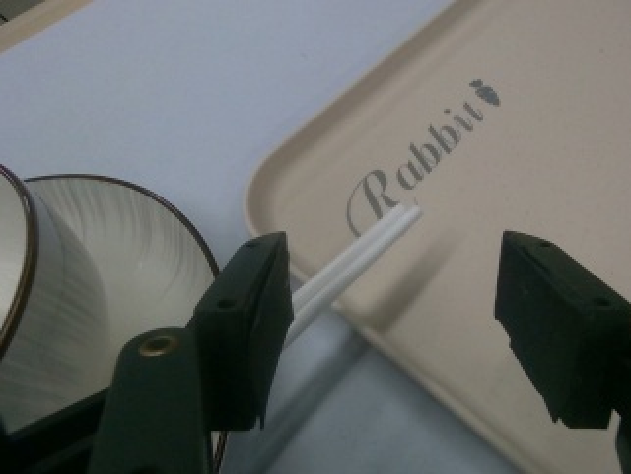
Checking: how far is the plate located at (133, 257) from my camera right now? 176mm
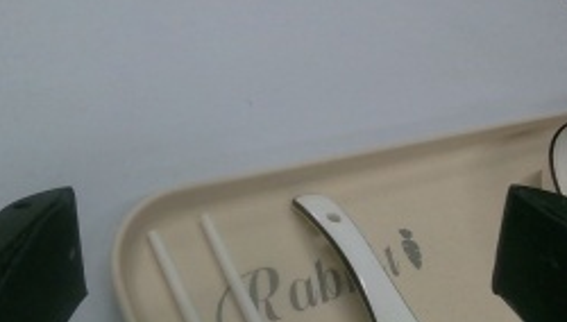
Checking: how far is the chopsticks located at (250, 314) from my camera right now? 165mm
